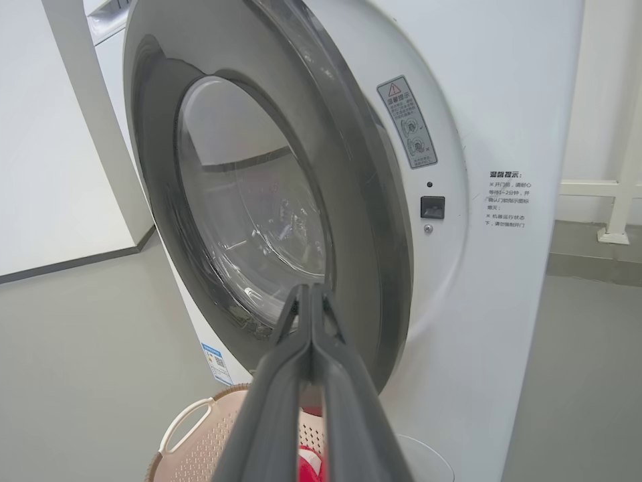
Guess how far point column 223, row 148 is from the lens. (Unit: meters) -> Roughly 0.416 meters.
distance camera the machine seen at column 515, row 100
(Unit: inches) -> Roughly 9.2 inches.
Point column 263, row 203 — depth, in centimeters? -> Roughly 43.5 centimeters.
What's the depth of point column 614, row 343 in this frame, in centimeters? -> Roughly 70.6 centimeters.
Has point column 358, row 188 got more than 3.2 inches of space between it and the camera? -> Yes.
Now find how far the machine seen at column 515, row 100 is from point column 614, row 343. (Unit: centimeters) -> Roughly 74.7 centimeters.
